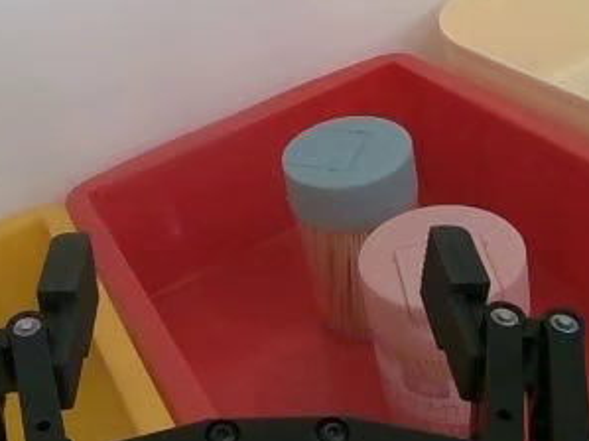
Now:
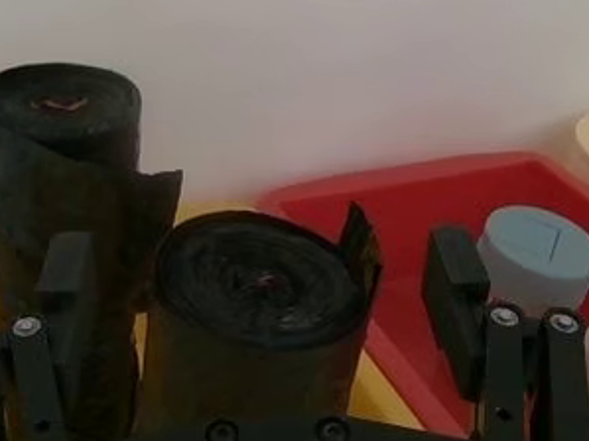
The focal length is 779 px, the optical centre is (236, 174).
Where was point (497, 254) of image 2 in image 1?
[292, 182]
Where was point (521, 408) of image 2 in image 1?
on the gripper
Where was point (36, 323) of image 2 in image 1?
on the gripper
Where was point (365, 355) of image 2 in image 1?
[123, 333]
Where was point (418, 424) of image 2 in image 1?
[163, 395]
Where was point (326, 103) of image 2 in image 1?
[108, 76]
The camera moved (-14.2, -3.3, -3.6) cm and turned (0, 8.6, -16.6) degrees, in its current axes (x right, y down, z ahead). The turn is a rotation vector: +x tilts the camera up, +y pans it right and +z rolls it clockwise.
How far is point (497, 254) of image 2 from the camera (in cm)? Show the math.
Match in image 1: (292, 182)
Lens distortion: small
Corrected for the turn = (292, 182) rotated by (0, -8.6, 16.6) degrees = (172, 181)
Parallax in x = 172 - 497 = -325 px
Pixels from centre = 172 - 236 = -64 px
Depth = (focal length * move right - pixels from centre * move ahead) / parallax = (779 * (-14.2) - (-64) * (-3.6)) / (-325) = (-11061.8 - 230.4) / (-325) = -11292.2 / (-325) = 34.7 cm
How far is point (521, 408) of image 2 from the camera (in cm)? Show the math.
Match in image 1: it moves with the camera, so can't triangulate
Estimated depth ≈ 13.8 cm
